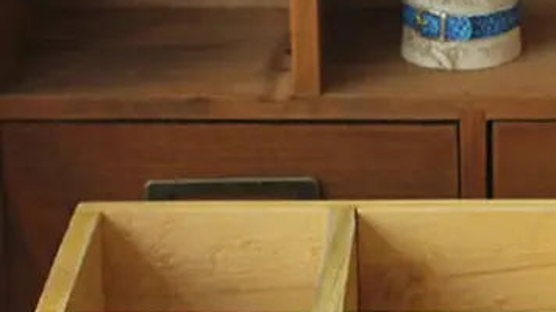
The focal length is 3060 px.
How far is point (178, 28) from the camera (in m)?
1.138
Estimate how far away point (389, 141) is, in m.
1.043
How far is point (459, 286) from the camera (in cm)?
96.1
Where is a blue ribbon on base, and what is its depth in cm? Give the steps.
Position in the image: (459, 24)
Endpoints: (403, 24), (519, 24)
Span in the image = 519 - 403 = 116 px
Real span ~ 4.0 cm
Depth = focal length * real span / span in the image = 3060 * 4.0 / 116 = 105.5 cm
